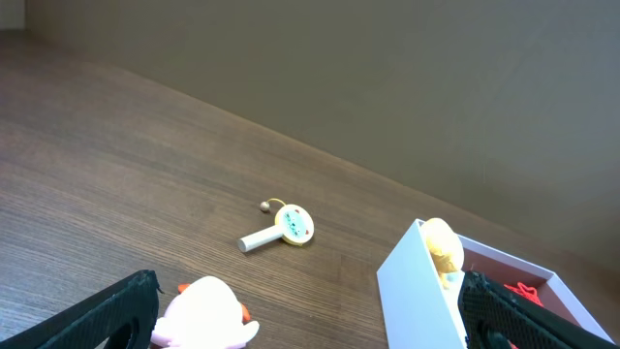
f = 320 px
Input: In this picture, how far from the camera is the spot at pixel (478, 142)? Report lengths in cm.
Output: Estimated at 59.3 cm.
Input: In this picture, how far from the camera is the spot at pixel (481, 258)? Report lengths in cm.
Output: Estimated at 35.6 cm.
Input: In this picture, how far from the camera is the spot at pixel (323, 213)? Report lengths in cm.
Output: Estimated at 44.3 cm.
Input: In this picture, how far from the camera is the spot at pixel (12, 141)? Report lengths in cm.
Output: Estimated at 32.5 cm.
